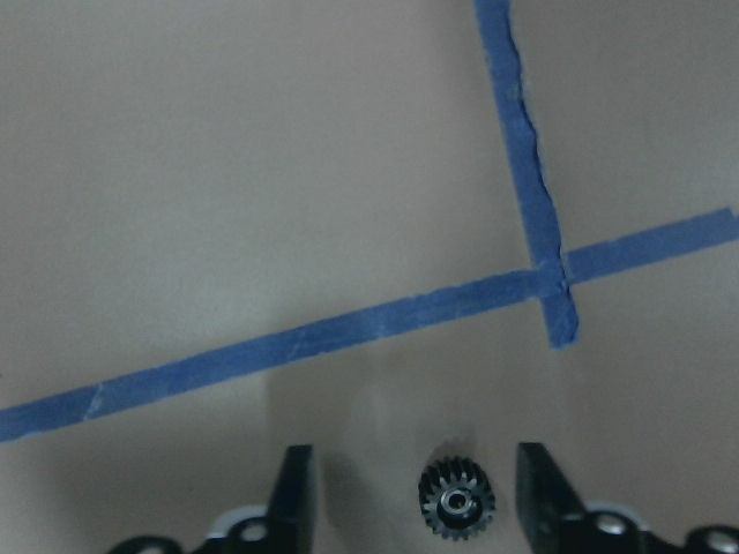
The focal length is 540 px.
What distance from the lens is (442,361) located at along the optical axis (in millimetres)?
159

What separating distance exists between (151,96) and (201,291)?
55 mm

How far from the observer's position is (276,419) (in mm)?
160

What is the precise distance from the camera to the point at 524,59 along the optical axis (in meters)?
0.147

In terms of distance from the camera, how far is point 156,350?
157 mm

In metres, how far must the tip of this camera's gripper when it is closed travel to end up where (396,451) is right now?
0.008

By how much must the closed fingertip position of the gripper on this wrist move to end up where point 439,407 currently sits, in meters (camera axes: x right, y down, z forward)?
(0.008, -0.019, 0.001)

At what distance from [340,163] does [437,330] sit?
0.056 metres

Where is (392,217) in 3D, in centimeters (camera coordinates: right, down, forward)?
(0.6, -1.8, 15.3)

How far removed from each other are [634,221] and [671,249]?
0.047 ft

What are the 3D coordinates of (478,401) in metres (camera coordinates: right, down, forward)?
(0.032, 0.037, 0.161)

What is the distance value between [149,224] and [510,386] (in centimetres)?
11.5

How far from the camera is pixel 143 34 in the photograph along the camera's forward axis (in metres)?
0.144

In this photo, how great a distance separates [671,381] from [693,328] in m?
0.017

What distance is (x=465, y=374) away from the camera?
0.524 ft

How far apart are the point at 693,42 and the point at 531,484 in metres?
0.130

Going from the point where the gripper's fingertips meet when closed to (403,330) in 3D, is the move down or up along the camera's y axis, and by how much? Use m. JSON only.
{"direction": "up", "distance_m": 0.042}

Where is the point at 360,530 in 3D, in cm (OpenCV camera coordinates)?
(-0.4, 7.8, 16.6)

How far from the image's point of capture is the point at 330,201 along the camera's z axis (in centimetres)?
15.2

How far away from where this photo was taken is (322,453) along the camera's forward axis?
162 mm

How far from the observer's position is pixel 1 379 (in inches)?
6.18

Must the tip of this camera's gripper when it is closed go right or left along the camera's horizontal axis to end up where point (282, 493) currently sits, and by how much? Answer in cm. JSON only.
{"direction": "left", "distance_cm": 3.4}
